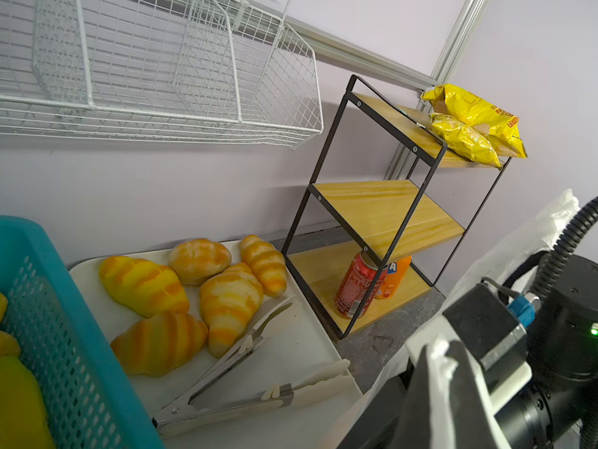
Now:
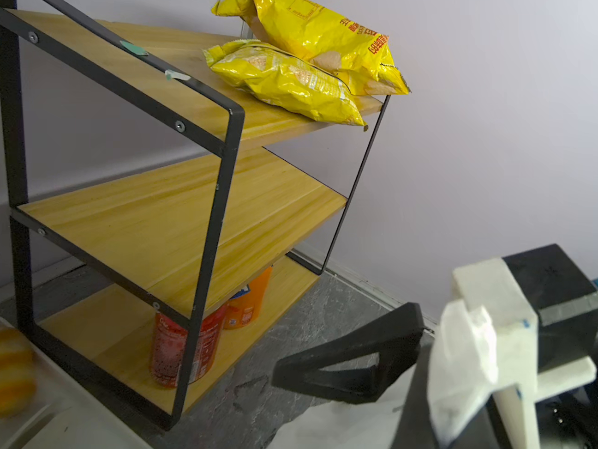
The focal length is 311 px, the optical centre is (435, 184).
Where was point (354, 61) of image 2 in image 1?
[497, 130]
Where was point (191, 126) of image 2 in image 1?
[420, 150]
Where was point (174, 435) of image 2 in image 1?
[341, 346]
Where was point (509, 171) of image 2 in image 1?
out of view
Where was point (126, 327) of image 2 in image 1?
[324, 274]
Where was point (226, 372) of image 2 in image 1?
[371, 323]
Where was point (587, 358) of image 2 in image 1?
moved
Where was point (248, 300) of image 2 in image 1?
[392, 279]
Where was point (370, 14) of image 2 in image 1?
[503, 104]
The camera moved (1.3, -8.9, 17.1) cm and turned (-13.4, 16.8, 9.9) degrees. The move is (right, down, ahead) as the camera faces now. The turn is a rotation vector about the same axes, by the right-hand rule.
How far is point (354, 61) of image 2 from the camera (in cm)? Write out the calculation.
Same point in image 1: (497, 130)
Lens distortion: small, but non-square pixels can throw off triangulation
Depth ≈ 33.5 cm
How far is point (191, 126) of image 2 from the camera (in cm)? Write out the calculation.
Same point in image 1: (420, 150)
Lens distortion: small
With the camera's turn undone = (420, 150) rotated by (13.4, -16.8, -9.9) degrees = (307, 80)
Disparity in x = 307 - 191 = 116 px
Pixels from centre = 307 - 435 = -128 px
Depth = (focal length × move right - pixels from centre × move ahead) / disparity = (311 × 1.3 - (-128) × 17.1) / 116 = (404.3 - (-2188.8)) / 116 = 2593.1 / 116 = 22.4 cm
